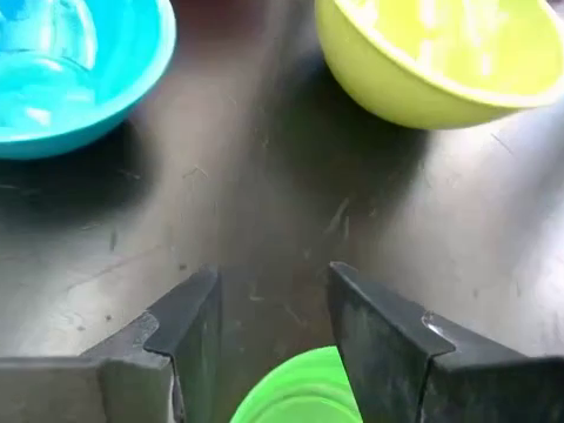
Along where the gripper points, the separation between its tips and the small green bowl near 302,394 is 4.6 cm.
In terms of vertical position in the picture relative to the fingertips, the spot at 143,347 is further down.
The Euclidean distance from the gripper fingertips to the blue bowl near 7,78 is 21.6 cm.
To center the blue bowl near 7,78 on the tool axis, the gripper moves 15.0 cm left and 5.5 cm up.
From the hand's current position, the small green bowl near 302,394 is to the right.
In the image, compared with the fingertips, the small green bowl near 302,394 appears lower.
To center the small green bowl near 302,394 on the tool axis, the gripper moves 2.0 cm right and 8.9 cm down.
